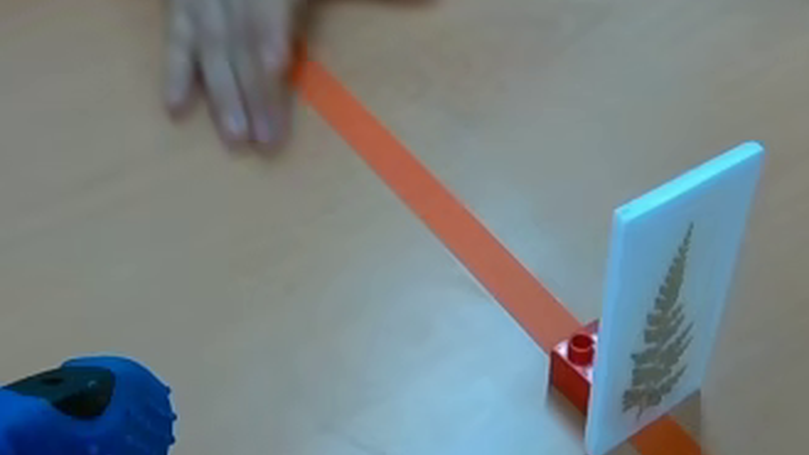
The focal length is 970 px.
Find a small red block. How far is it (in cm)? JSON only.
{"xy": [576, 350], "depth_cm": 35.2}
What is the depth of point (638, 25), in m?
0.50
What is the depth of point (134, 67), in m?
0.47
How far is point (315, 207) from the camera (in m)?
0.41
